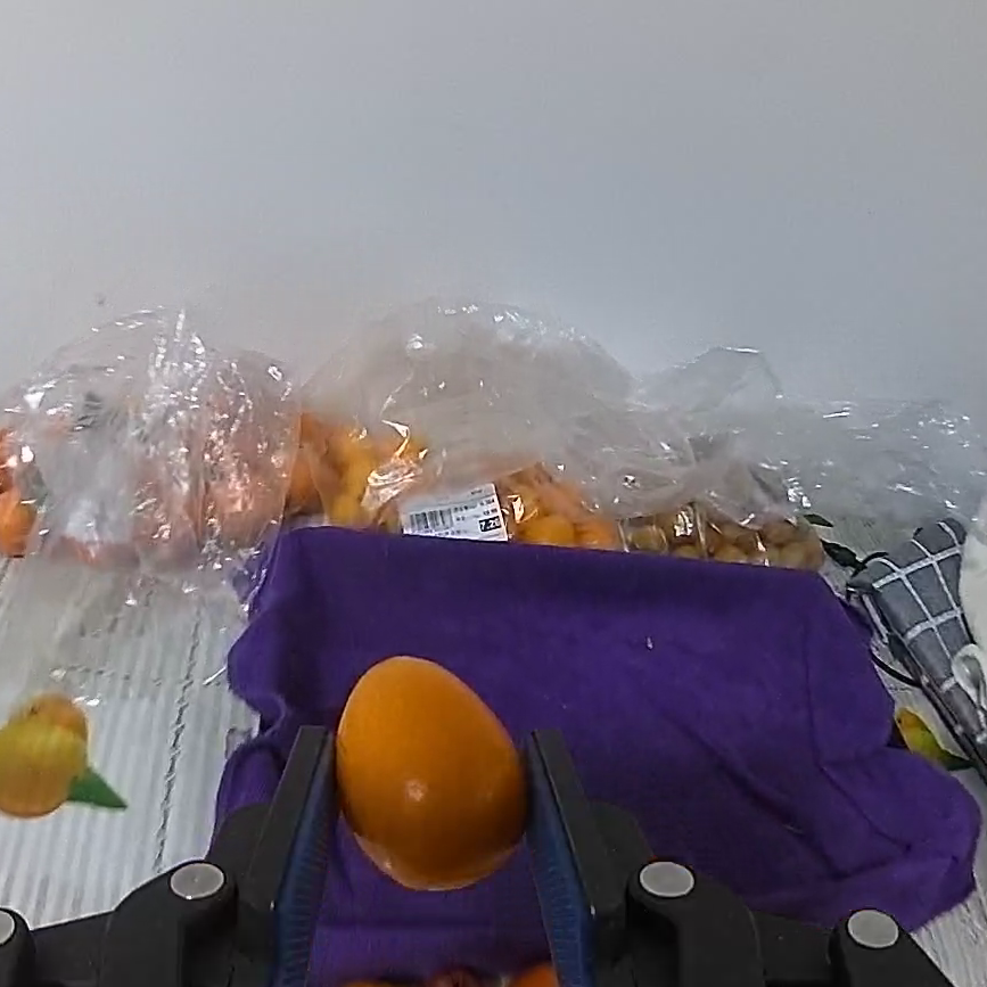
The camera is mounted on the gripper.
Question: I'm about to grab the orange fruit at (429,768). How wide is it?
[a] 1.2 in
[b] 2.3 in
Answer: a

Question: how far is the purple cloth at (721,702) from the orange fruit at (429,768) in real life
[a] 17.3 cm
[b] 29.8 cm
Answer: b

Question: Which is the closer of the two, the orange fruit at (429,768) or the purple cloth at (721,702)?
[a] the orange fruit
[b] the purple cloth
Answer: a

